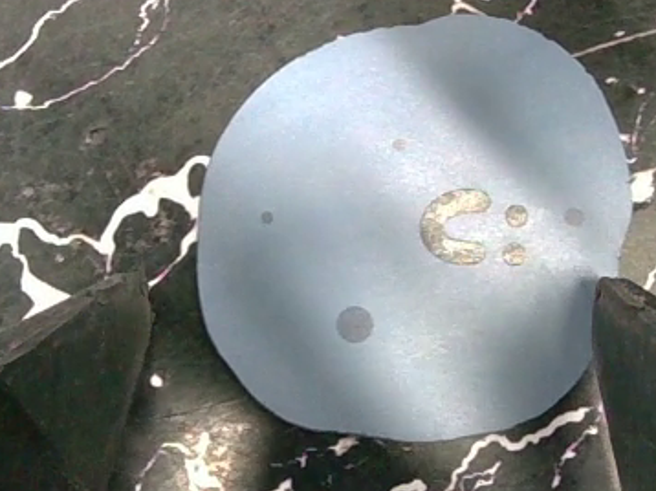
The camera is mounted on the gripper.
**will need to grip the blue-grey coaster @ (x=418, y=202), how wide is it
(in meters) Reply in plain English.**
The blue-grey coaster @ (x=418, y=202) measures 0.084 m across.

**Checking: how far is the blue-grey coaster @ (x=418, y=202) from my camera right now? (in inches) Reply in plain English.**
Seen from the camera, the blue-grey coaster @ (x=418, y=202) lies at a depth of 6.2 in.

